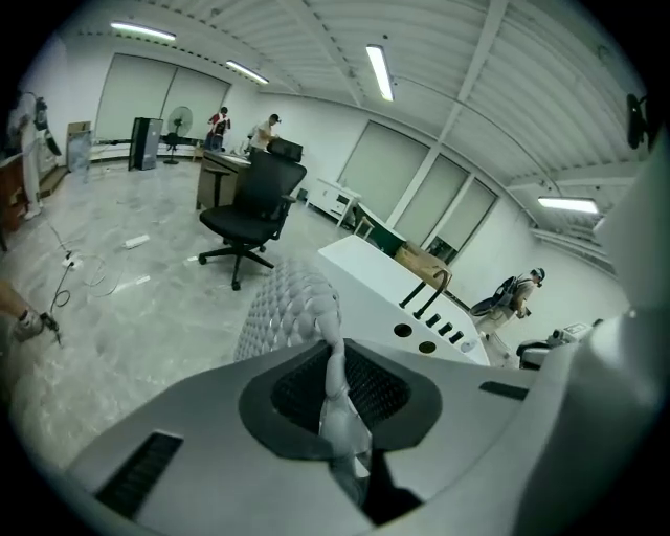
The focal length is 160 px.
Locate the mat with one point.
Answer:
(285,313)

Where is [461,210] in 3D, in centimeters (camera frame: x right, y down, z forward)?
(285.1, -125.8, 286.3)

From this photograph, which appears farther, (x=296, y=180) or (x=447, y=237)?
(x=447, y=237)

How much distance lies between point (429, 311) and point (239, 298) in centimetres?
135.1

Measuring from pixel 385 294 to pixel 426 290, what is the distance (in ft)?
2.073

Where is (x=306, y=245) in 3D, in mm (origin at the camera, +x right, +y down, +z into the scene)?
(-374, -296, 2128)

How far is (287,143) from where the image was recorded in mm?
1173

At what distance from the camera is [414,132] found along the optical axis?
103.89 inches

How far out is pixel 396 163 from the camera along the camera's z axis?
308.5 centimetres

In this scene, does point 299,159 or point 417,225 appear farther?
point 417,225

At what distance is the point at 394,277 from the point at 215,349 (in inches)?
49.14

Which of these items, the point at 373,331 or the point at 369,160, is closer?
the point at 373,331

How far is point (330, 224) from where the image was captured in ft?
10.878

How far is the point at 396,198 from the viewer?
3.346 metres

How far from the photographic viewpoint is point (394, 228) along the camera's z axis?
11.736 feet

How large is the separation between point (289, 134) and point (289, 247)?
12.591 ft

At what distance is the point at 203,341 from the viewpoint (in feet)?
2.286

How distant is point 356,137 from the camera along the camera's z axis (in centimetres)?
310.1
